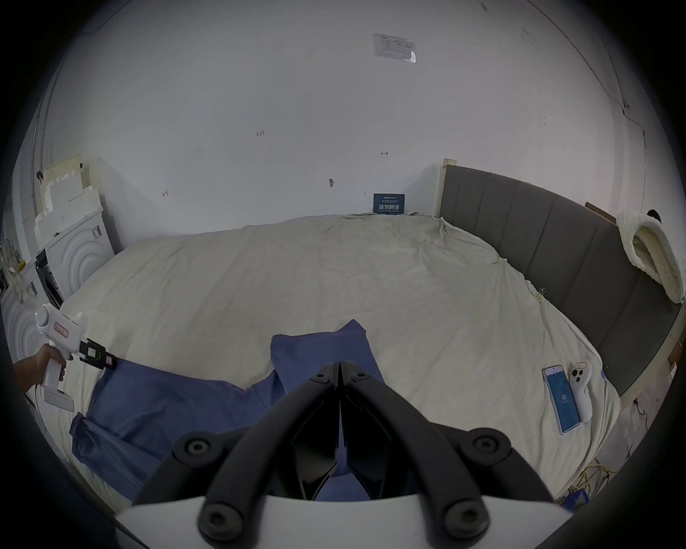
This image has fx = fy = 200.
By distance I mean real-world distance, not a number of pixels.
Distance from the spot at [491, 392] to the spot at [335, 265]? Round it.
19 inches
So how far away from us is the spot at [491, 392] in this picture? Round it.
9 inches
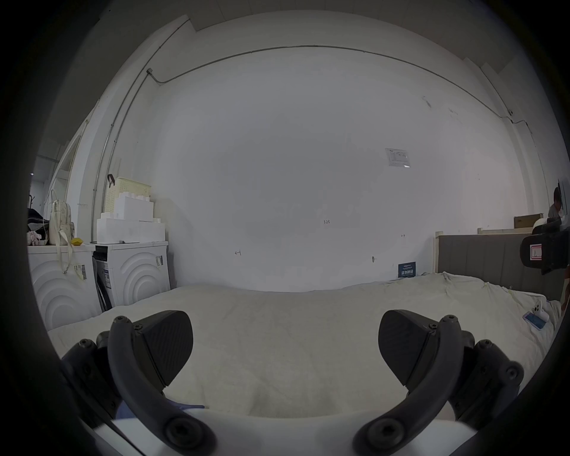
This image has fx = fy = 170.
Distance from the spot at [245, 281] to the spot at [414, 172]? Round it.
63 inches
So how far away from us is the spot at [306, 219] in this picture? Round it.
45 inches
